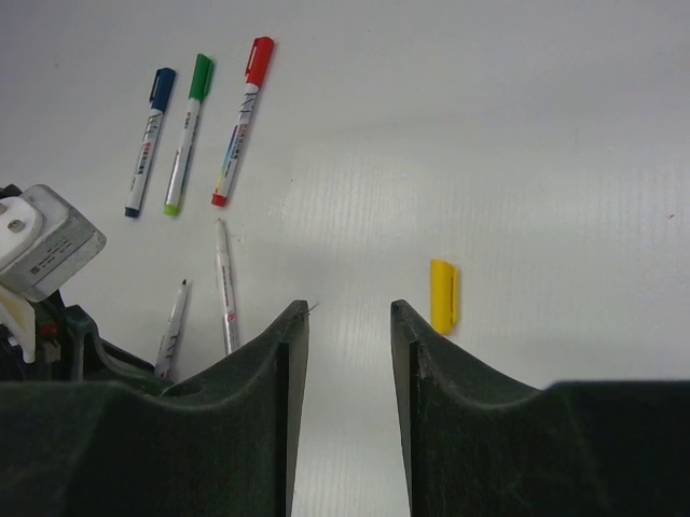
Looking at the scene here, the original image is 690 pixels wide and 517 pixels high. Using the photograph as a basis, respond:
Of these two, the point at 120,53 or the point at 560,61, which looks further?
the point at 120,53

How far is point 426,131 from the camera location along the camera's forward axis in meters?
0.27

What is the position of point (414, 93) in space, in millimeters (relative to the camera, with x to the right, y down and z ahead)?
(41, -112, 275)

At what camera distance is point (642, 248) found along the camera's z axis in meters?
0.20

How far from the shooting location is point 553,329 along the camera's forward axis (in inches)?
8.40

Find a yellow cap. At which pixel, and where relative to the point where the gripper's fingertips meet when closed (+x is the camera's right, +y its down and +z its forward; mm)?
[441,296], offset (50, 2, 83)

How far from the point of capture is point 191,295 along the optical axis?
321mm

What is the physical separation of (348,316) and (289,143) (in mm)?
138

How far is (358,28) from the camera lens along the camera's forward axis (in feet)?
1.01

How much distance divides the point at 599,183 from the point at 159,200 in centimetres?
32.7

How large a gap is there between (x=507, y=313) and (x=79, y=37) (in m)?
0.55

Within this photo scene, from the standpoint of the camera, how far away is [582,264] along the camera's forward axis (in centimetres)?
21.4

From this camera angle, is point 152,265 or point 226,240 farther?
point 152,265

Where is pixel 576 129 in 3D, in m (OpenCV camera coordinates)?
(0.122, -0.073, 0.228)

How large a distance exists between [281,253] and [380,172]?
0.285 ft

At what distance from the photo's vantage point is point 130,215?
36.4 centimetres

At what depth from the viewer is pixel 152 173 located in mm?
370

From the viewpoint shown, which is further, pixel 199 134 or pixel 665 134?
pixel 199 134
